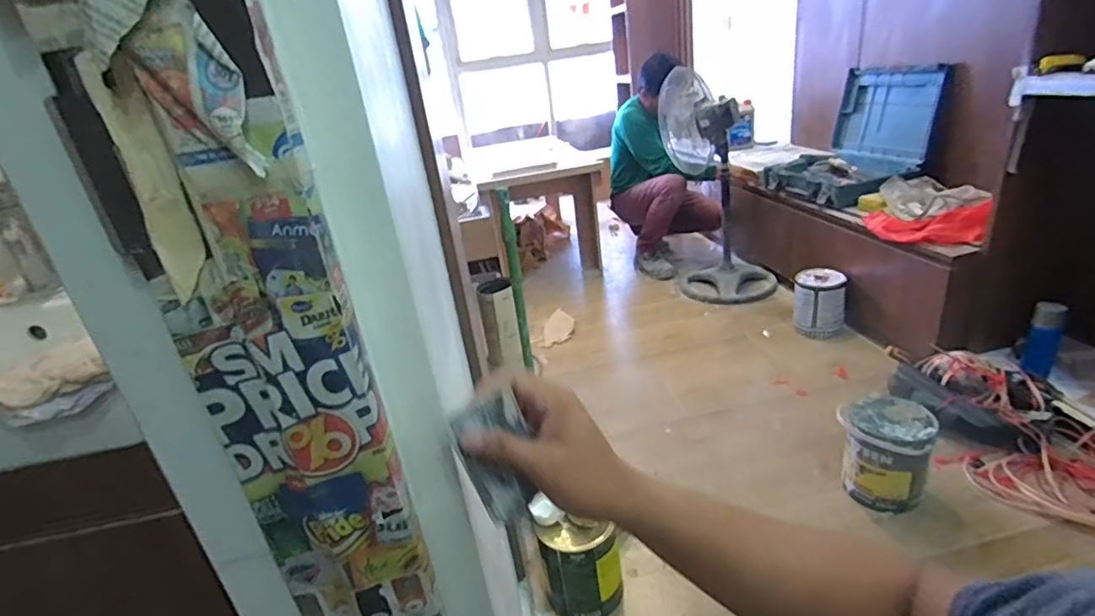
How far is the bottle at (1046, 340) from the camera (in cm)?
144.7
